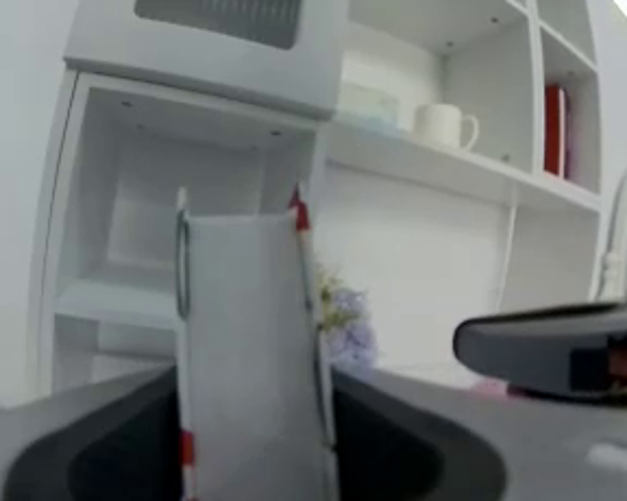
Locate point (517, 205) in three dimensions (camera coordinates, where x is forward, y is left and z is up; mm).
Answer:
(886, -574, 110)

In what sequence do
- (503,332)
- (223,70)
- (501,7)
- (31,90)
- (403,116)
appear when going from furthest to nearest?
(403,116) → (501,7) → (31,90) → (223,70) → (503,332)

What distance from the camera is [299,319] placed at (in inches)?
3.99

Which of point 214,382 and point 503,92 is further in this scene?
point 503,92

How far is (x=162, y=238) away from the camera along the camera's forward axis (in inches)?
21.46

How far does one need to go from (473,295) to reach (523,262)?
0.187m

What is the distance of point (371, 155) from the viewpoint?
22.37 inches

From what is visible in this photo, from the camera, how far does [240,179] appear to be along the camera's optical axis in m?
0.584

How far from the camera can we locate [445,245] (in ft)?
2.793

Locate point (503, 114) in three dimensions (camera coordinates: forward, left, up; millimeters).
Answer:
(626, -405, 265)

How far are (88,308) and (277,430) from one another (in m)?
0.320

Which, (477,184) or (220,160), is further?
(477,184)

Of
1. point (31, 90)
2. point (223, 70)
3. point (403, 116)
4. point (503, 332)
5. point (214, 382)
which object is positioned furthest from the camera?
point (403, 116)

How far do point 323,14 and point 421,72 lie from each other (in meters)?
0.474

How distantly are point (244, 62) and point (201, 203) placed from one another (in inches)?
11.62

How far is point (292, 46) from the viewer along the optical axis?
35.1 centimetres

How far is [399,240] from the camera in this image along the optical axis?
789 millimetres

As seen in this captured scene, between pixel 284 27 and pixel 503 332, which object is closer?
pixel 503 332

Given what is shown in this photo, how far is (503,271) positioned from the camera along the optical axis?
3.179 ft

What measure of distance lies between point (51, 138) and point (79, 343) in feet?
1.046

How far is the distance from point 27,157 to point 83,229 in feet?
0.795

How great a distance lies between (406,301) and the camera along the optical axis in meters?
0.827

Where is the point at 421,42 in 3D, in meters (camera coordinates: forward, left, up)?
(0.712, -0.283, 0.491)
